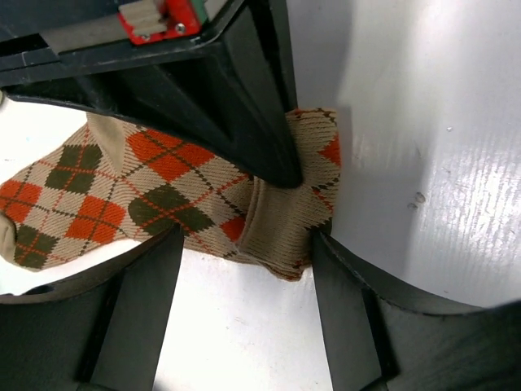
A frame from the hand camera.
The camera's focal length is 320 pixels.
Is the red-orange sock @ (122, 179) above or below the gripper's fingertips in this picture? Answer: above
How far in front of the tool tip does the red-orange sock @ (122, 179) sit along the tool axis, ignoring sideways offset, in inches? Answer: 1.8
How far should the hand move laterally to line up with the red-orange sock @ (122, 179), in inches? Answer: 3.0 to the left
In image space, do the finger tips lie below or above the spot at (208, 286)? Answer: above
